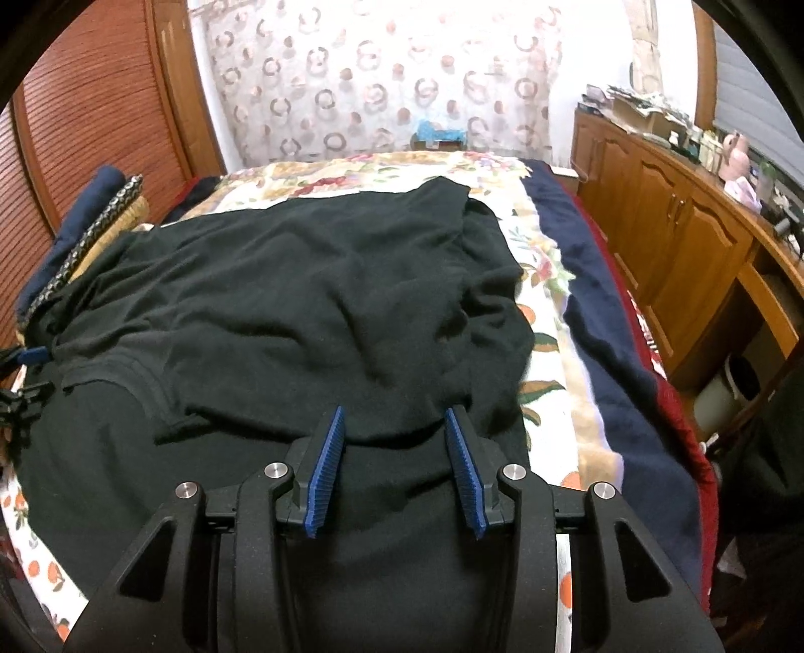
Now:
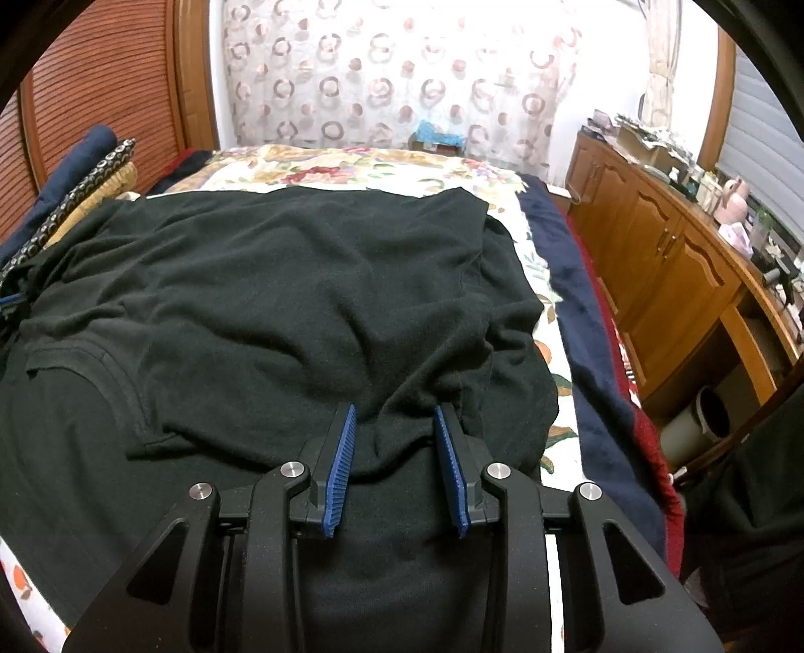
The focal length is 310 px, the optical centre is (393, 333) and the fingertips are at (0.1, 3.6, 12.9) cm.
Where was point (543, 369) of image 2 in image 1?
[525, 329]
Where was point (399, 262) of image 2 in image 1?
[388, 250]
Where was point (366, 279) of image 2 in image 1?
[353, 267]
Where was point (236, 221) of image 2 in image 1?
[242, 235]
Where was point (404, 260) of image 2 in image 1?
[392, 248]
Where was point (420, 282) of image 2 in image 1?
[404, 264]
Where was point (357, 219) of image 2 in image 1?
[348, 219]
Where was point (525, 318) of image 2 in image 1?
[502, 283]
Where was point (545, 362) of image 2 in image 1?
[528, 323]
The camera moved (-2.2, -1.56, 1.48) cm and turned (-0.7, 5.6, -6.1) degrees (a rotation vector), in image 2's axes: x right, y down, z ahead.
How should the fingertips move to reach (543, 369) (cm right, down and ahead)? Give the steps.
Same point in image 1: (525, 329)
Lens distortion: too large to triangulate
Depth by eye: about 14.1 cm
Right of the camera: about 7.5 cm
Down from the camera: about 1.8 cm
From the fingertips = (right, down, depth) - fingertips = (7.5, 1.8, 14.1) - (0.1, 3.6, 12.9) = (7.4, -1.8, 1.2) cm
Would the fingertips close on that exact spot? no
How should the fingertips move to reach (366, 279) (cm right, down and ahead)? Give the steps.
Same point in image 1: (353, 267)
Lens distortion: small
Without the rotation = (353, 267) rotated by (0.7, -5.6, 6.1) degrees = (329, 256)
Shift in x = 329 - 366 = -37 px
Pixels from centre = 329 - 393 = -64 px
Depth = (focal length * move right - pixels from centre * move ahead) / shift = (310 * (-2.2) - (-64) * 1.48) / (-37) = (-682 - (-94.72)) / (-37) = -587.28 / (-37) = 15.9 cm
Right of the camera = (x - centre x) * depth / focal length = (366 - 393) * 15.9 / 310 = -1.4 cm
Down from the camera = (y - centre y) * depth / focal length = (279 - 333) * 15.9 / 310 = -2.8 cm
From the fingertips = (right, down, depth) - fingertips = (-1.4, -2.8, 15.9) - (0.1, 3.6, 12.9) = (-1.5, -6.4, 3.0) cm
Would the fingertips close on that exact spot? no
